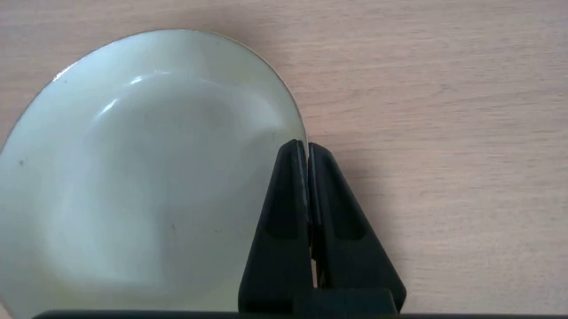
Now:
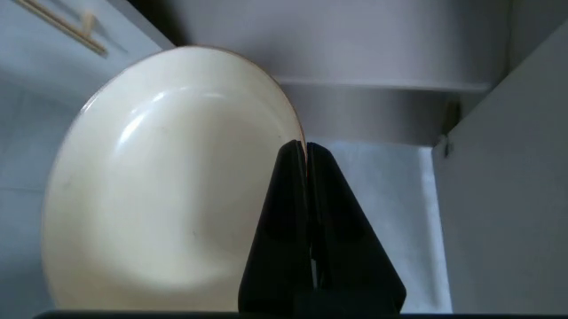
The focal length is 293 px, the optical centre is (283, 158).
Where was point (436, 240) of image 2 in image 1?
out of view
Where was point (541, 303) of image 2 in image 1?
out of view
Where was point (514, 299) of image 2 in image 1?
out of view
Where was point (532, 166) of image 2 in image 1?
out of view
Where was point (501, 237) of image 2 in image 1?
out of view
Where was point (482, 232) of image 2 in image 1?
out of view
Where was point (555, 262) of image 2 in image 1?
out of view
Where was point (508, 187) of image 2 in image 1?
out of view
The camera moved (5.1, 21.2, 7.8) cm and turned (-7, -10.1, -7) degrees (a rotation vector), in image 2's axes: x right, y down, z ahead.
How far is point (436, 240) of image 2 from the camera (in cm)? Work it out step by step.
Match in image 1: out of view, so can't triangulate
Depth ≈ 68.7 cm
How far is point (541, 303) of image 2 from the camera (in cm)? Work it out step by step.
Match in image 1: out of view, so can't triangulate
Depth ≈ 28.1 cm
